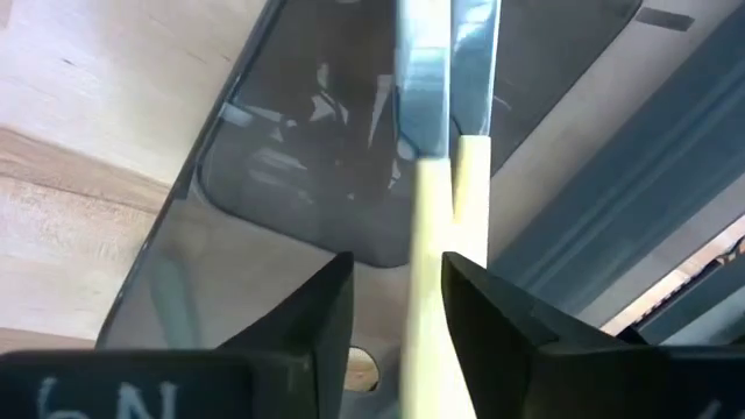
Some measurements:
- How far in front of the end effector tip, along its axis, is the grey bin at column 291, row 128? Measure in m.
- 0.058 m in the pointing direction.
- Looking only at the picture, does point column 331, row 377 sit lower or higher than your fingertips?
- Point column 331, row 377 is lower in the picture.
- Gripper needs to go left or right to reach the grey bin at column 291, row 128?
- Easy: left.
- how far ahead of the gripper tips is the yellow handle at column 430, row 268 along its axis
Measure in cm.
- Roughly 1.3 cm ahead of the tips.
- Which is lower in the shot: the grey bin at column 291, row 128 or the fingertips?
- In the shot, the fingertips appear lower than the grey bin at column 291, row 128.
